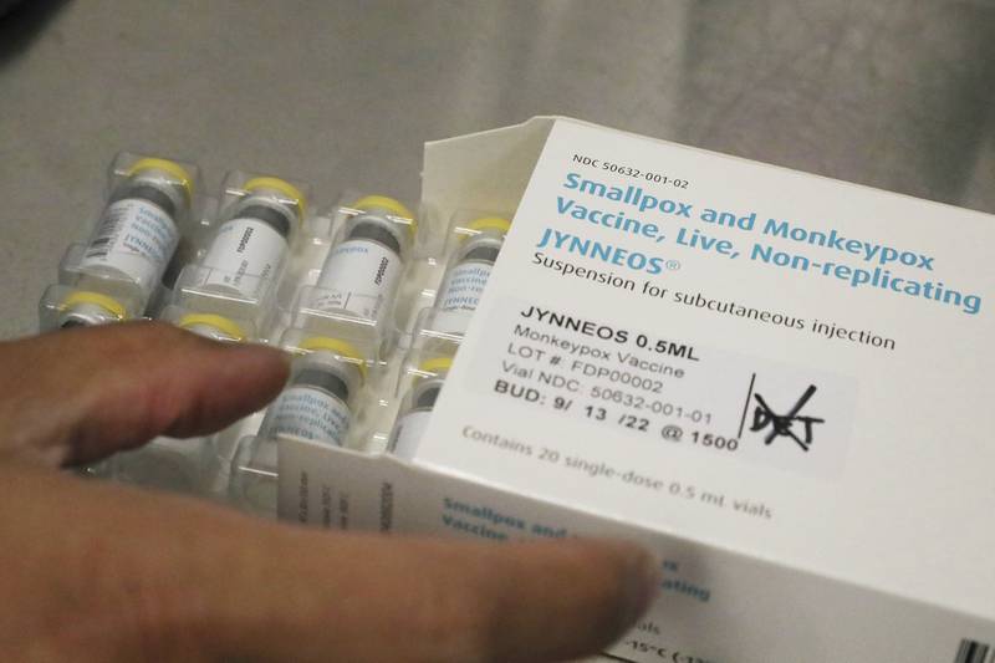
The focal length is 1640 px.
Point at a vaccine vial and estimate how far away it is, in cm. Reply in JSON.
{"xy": [134, 235], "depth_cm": 33.8}
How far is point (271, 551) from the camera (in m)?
0.24
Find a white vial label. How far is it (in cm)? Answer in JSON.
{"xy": [133, 241], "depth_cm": 33.8}
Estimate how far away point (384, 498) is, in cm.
28.0
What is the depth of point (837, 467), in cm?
27.5
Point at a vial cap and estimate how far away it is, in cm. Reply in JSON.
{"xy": [336, 350], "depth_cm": 31.9}
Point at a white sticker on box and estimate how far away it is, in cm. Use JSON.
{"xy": [666, 389], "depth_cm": 28.1}
